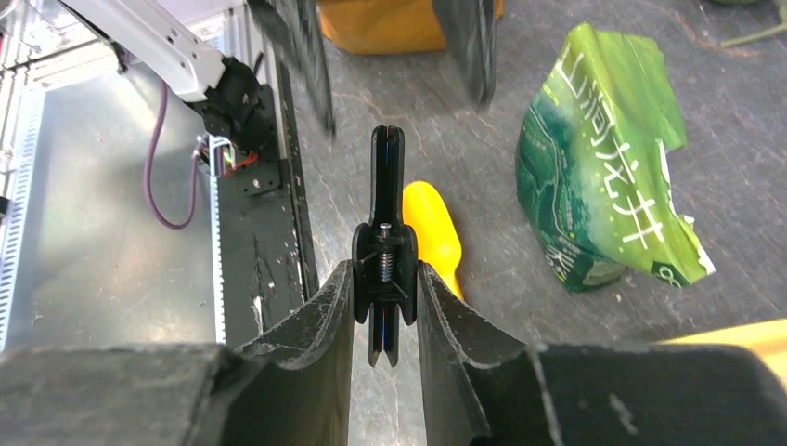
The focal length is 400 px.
- Suppose the picture is mirrored left-to-right. Is the orange scoop near <424, 209> then to the left or right of the green pouch near <602, 123>?
- right
- Of the two sideways gaps around the green pouch near <602, 123>, is the gap to the left border the larger one?
- yes
- Moving at the same steady speed straight from the camera, which could the gripper reach first, the black clip near <383, 241> or the green pouch near <602, 123>?
- the black clip
